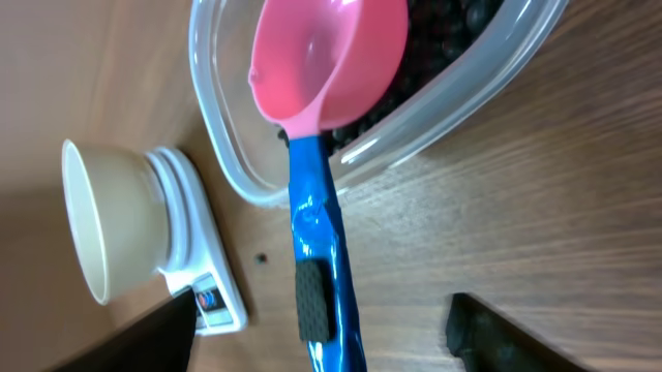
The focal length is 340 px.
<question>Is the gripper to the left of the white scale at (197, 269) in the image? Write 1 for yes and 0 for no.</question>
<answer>0</answer>
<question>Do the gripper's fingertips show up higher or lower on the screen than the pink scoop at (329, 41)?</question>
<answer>lower</answer>
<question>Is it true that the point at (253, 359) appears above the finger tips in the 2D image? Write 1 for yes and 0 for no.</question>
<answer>0</answer>
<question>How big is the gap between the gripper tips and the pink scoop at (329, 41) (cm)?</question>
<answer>11.1 cm</answer>
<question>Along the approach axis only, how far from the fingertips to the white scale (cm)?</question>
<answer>21.0 cm</answer>
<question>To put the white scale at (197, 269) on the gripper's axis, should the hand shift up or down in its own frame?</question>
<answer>down</answer>
